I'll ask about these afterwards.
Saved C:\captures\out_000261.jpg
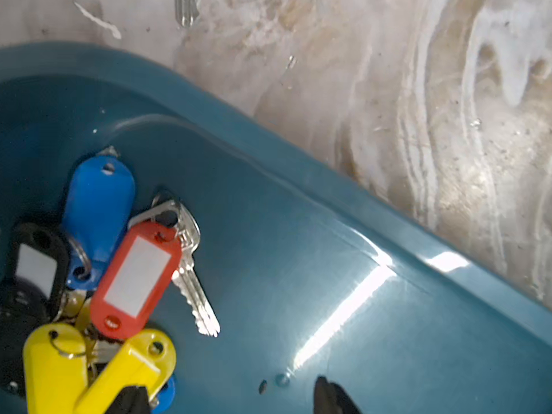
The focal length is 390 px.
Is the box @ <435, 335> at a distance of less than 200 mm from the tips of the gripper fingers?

Yes

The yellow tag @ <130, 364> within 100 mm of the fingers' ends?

Yes

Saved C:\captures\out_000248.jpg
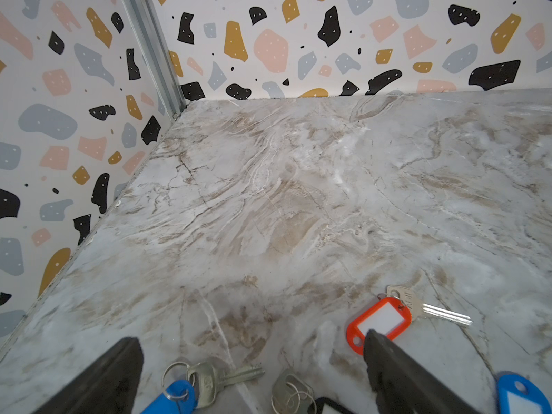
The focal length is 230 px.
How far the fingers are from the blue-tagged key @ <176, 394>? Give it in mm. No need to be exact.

92 mm

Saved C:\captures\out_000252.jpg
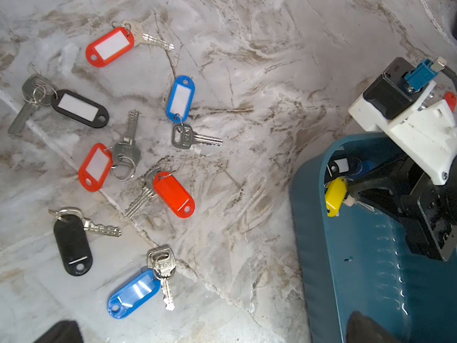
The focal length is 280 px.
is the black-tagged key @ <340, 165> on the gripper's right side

Yes

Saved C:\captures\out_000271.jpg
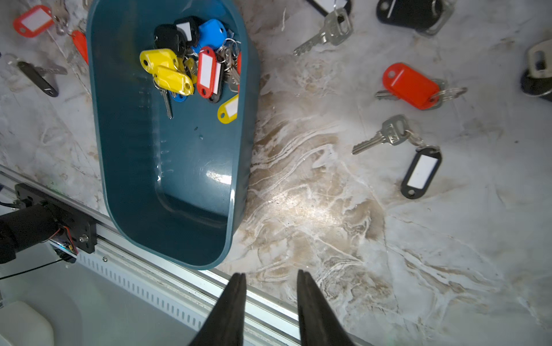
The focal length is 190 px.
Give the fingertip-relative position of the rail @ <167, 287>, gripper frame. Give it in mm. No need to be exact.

Left: 180 mm; down: 223 mm; forward: 149 mm

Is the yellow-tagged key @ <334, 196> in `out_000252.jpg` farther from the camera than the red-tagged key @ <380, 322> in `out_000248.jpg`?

Yes

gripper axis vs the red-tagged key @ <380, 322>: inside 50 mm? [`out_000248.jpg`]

No

